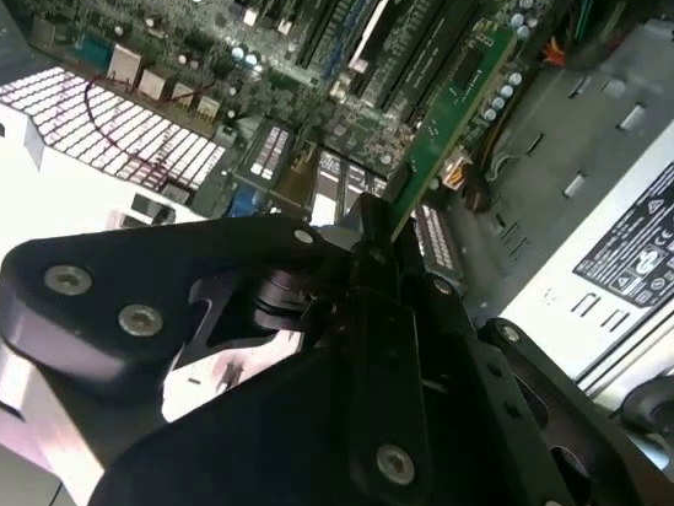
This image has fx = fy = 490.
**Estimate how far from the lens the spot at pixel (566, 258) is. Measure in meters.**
0.228

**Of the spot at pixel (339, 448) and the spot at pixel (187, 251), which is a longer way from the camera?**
spot at pixel (187, 251)

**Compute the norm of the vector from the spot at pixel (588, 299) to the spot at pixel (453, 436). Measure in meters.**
0.189

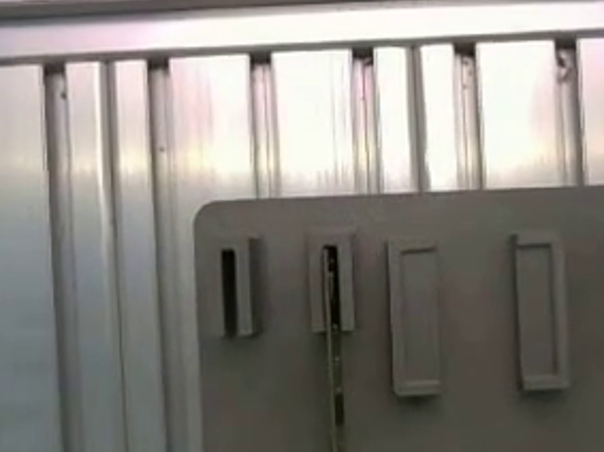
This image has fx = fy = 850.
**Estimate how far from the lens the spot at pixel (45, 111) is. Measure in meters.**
0.341

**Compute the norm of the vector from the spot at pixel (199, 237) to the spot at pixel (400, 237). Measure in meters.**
0.075

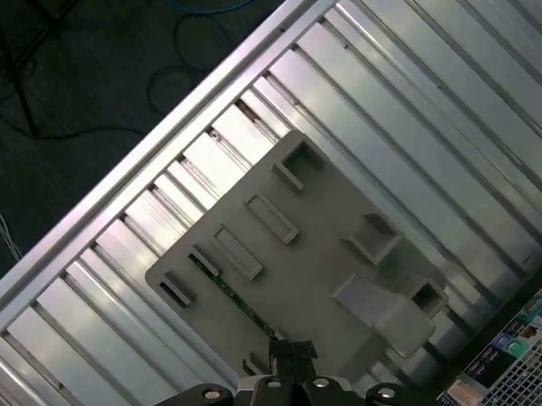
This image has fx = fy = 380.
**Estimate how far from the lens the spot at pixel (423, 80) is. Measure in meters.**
0.379

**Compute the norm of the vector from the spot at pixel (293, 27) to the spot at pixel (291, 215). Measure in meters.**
0.188

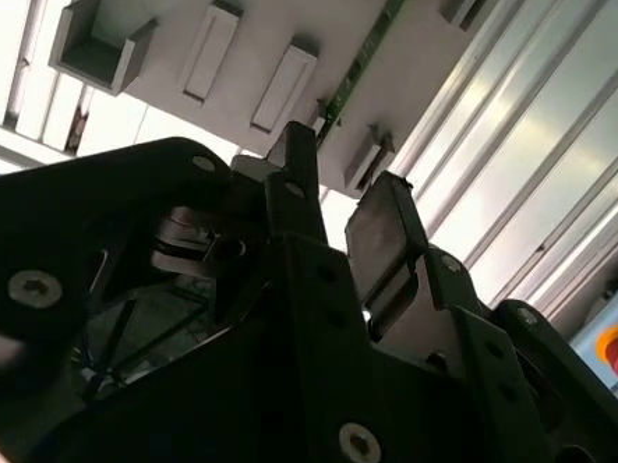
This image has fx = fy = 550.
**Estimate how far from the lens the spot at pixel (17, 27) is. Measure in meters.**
0.311

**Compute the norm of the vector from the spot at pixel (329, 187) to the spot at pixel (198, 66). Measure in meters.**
0.111

